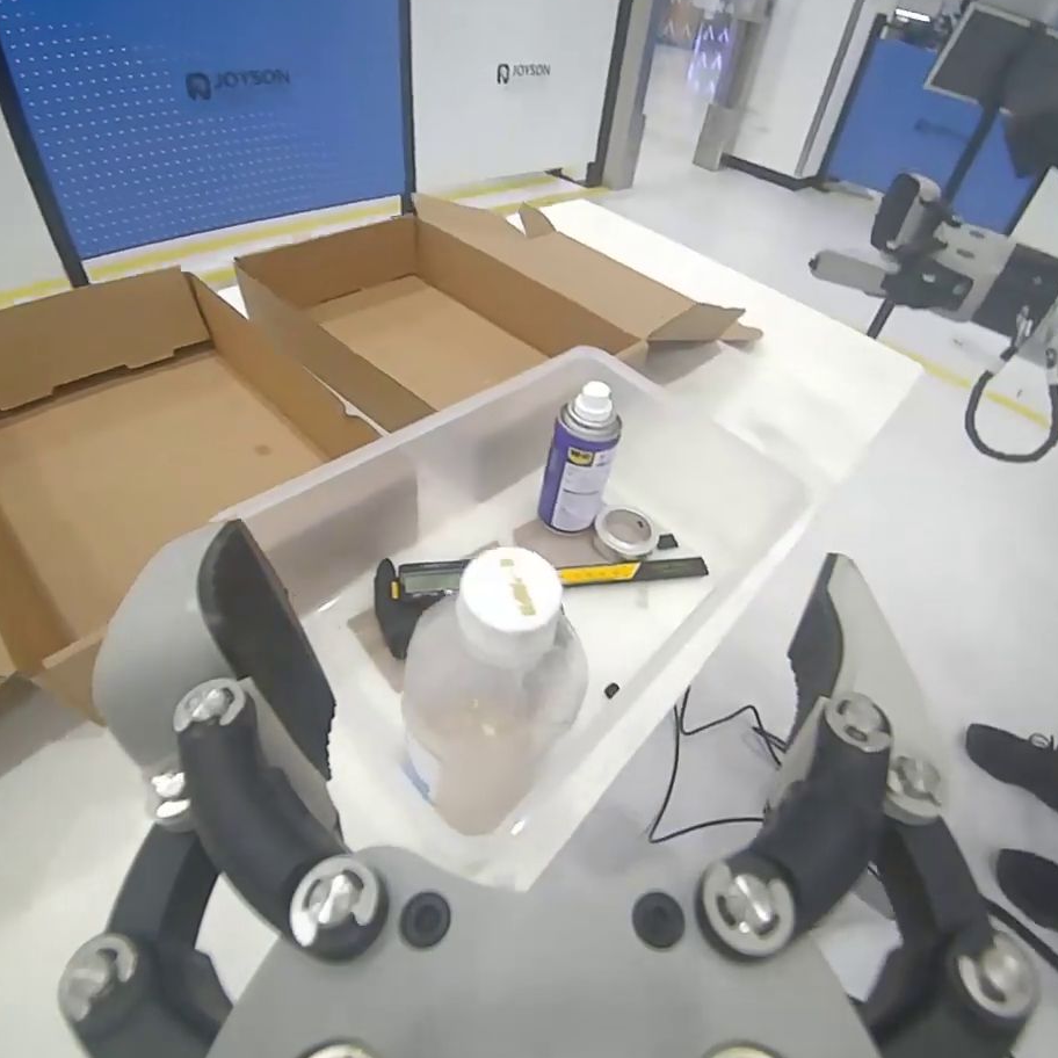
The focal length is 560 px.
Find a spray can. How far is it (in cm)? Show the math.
Position in the image: (577, 462)
Opposite edges: (549, 449), (611, 465)
Apparent size = sqrt((611 - 549)^2 + (465 - 449)^2) = 64 px
Actual size ≈ 4.2 cm
Distance = focal length * actual size / apparent size = 560 * 4.2 / 64 = 36.8 cm
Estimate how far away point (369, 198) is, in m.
2.63
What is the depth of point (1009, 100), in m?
1.57
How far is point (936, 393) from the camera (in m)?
2.22
